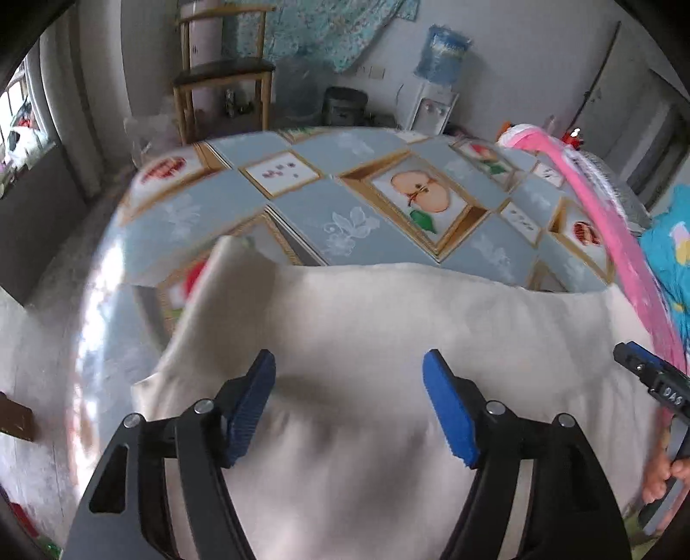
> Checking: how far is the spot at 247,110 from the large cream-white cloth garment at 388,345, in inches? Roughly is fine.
Straight line: 66 in.
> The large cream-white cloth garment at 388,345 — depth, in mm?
The large cream-white cloth garment at 388,345 sits about 137 mm away.
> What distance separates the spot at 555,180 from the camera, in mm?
The camera is 335 mm from the spot at 555,180.
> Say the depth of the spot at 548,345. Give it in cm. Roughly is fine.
Estimated at 14 cm.
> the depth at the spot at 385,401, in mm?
Maybe 121 mm.
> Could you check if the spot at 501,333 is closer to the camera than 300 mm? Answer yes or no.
yes
